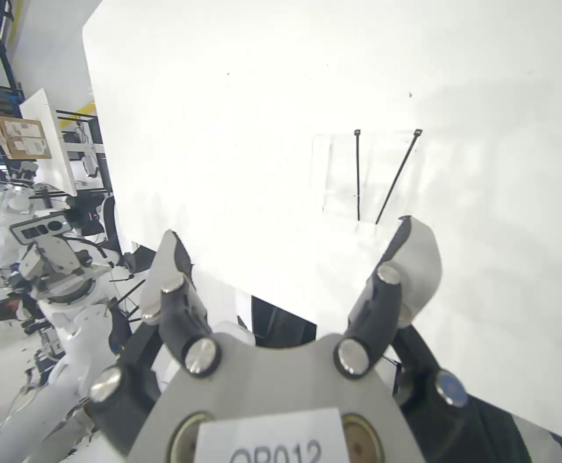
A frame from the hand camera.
**Give me the range from the camera to the spot at pixel (118, 163). A rough figure will do.**
Measured from the camera, the spot at pixel (118, 163) is 55 cm away.

**What's the distance to the spot at pixel (99, 183) from the camera position? A rough figure will do.**
The z-distance from the camera to the spot at pixel (99, 183) is 239 cm.

**what depth is the spot at pixel (90, 176) at
A rough figure will do.**
Measured from the camera, the spot at pixel (90, 176) is 244 cm away.

**Hey, which is nearer the camera, the spot at pixel (115, 12) or the spot at pixel (502, 161)?**
Comparing the spot at pixel (115, 12) and the spot at pixel (502, 161), the smaller distance from the camera belongs to the spot at pixel (502, 161).

**From where this photo was taken, how far away is the spot at pixel (271, 260)? A rough figure will do.**
The spot at pixel (271, 260) lies at roughly 32 cm from the camera.

**depth of the spot at pixel (248, 119)
A rough figure will do.**
Seen from the camera, the spot at pixel (248, 119) lies at a depth of 28 cm.

**Estimate the distance that separates the spot at pixel (502, 161) and the spot at pixel (90, 176). A rough figure will do.**
Taking depth into account, the spot at pixel (502, 161) and the spot at pixel (90, 176) are 351 cm apart.

